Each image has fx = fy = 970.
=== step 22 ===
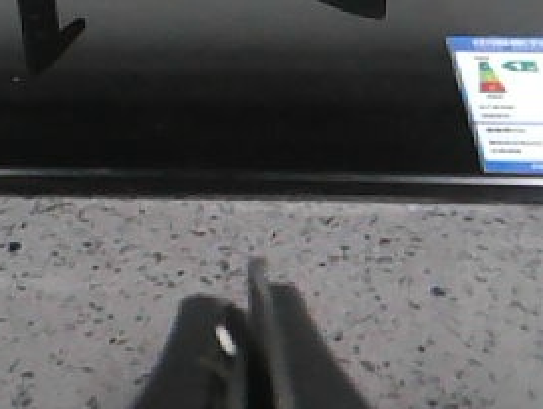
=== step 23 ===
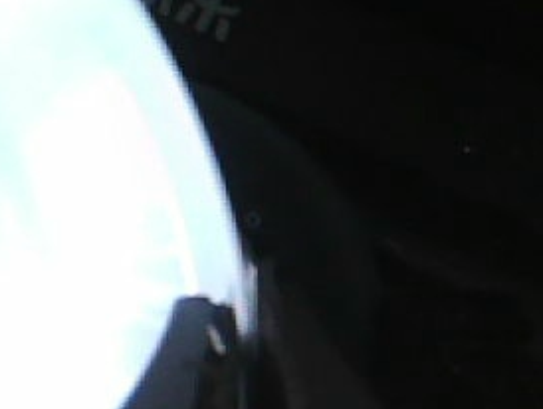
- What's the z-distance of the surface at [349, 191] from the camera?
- I'd say 8.3 inches.
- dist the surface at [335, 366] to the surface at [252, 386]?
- Close to 0.4 inches.
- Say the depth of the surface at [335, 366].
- Approximately 3.8 inches.
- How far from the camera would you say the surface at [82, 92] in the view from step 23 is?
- Close to 5.2 inches.
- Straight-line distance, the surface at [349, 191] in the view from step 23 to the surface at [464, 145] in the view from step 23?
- About 1.0 inches, straight-line.
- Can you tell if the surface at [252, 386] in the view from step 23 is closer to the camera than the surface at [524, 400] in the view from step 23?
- Yes.
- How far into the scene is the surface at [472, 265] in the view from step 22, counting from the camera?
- The camera is 8.5 inches from the surface at [472, 265] in the view from step 22.
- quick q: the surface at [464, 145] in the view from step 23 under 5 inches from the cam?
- No.
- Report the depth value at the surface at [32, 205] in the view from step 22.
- Close to 9.1 inches.
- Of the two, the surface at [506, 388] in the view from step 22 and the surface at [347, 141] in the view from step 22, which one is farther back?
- The surface at [347, 141] in the view from step 22, I'd say.
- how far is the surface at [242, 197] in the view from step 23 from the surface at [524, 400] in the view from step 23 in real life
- I get 2.7 inches.
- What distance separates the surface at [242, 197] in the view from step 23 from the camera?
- About 8.4 inches from the camera.
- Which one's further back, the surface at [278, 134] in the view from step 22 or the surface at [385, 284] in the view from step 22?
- Probably the surface at [278, 134] in the view from step 22.
